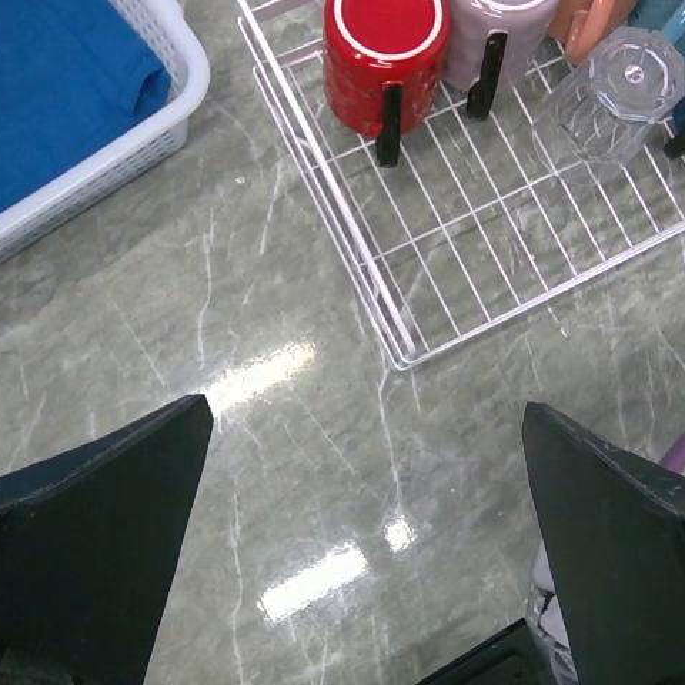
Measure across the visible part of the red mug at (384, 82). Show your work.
True size ≈ 8.0 cm
Endpoints: (326, 82), (437, 82)
Apparent size = 437 - 326 = 111 px
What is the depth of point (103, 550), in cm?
9.4
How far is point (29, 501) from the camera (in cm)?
7.8
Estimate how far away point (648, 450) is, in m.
0.474
